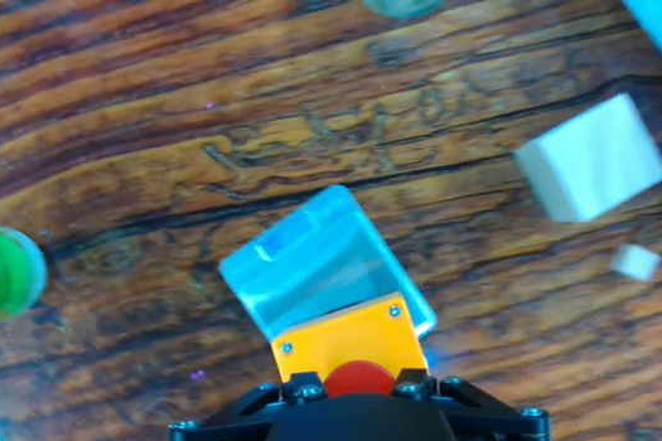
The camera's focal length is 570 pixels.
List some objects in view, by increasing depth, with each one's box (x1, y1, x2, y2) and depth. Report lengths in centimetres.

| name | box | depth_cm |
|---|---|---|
| small white cube | [610, 244, 662, 281] | 39.9 |
| clear blue plastic case | [219, 185, 436, 341] | 40.8 |

